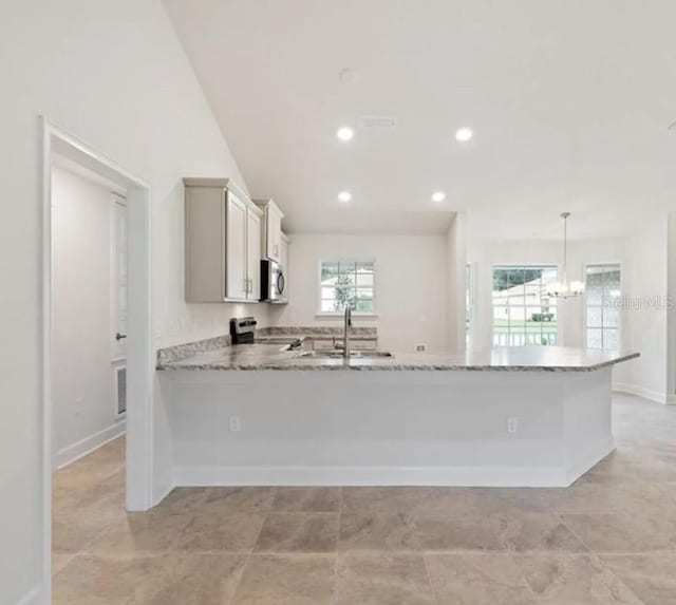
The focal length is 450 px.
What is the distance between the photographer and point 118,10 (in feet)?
8.51

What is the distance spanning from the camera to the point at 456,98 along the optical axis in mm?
3898

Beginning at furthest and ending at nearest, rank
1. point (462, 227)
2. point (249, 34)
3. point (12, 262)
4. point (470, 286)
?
1. point (470, 286)
2. point (462, 227)
3. point (249, 34)
4. point (12, 262)

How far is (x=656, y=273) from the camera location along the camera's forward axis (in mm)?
6359

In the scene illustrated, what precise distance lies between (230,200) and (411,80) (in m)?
1.77

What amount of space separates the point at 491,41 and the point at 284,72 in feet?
5.23

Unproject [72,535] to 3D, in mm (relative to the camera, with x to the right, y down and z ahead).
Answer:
(-1569, 1378, 2672)

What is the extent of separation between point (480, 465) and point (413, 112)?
303 centimetres

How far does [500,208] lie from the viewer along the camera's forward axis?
602 cm

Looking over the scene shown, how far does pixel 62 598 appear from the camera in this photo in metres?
2.11

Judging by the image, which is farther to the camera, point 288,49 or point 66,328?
point 66,328

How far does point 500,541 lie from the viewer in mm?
2576

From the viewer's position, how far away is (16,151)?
5.81ft

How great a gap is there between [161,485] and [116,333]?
2.07 metres

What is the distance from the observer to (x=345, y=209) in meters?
6.10

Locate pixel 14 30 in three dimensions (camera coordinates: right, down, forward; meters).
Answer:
(-1.28, -1.08, 1.79)

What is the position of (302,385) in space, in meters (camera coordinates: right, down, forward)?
(-0.26, 0.62, 3.38)

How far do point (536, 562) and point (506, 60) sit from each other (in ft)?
11.3

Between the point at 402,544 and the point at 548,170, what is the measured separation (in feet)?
13.8

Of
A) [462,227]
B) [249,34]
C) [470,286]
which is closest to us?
[249,34]

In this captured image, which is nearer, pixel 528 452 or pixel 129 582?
pixel 129 582

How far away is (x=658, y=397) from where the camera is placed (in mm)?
6301

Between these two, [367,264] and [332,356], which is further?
[367,264]
